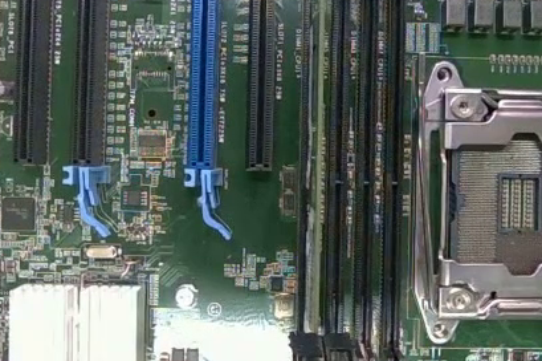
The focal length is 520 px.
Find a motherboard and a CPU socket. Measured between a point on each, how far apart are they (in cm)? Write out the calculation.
Motherboard: at (225, 93), depth: about 19.2 cm
CPU socket: at (520, 226), depth: about 19.1 cm
Offset across the image: about 11.9 cm
Depth offset = 19.2 - 19.1 = 0.1 cm
Straight-line distance = sqrt(offset across the image^2 + depth offset^2) = sqrt(11.9^2 + 0.1^2) = 11.9 cm
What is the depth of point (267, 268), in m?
0.191
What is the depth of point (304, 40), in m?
0.193
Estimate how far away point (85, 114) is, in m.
0.188
